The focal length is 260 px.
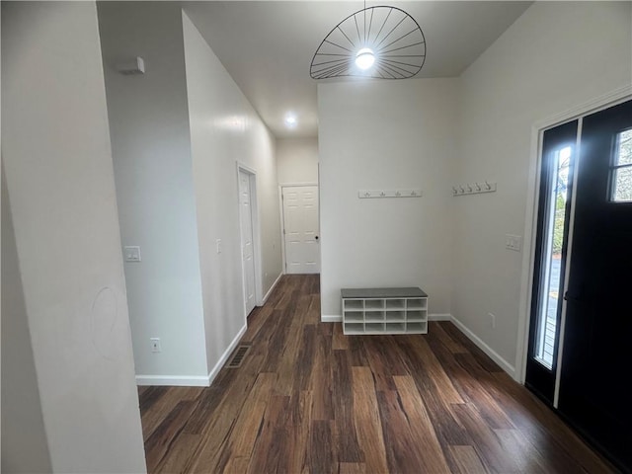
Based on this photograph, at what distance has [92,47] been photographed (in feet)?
2.44

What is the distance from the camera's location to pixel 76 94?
0.69 metres

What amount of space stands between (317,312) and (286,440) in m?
2.13

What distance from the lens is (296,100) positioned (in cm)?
359

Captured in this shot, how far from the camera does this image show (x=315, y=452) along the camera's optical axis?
1.58 m

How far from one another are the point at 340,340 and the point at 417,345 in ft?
2.74

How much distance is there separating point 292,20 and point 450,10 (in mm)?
1250

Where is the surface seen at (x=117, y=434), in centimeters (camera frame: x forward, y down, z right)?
(81, 62, -63)

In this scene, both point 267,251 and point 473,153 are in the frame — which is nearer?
point 473,153

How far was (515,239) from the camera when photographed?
2.17m

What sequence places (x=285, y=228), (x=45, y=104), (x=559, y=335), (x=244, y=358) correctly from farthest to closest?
(x=285, y=228) > (x=244, y=358) > (x=559, y=335) > (x=45, y=104)

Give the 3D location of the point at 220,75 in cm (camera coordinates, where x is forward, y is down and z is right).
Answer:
(260, -164, -97)

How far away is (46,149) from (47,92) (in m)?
0.14

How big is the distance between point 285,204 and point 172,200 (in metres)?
3.77

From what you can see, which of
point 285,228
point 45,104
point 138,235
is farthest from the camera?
point 285,228

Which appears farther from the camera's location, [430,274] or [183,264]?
[430,274]

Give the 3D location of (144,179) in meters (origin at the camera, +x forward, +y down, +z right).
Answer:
(2.06, -0.46, -1.38)

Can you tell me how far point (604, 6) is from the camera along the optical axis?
57.2 inches

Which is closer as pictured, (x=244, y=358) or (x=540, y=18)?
(x=540, y=18)

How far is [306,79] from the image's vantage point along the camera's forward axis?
3008 mm

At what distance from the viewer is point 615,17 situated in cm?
141

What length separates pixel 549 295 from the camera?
1.93 meters

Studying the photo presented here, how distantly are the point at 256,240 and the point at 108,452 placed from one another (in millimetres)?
3246
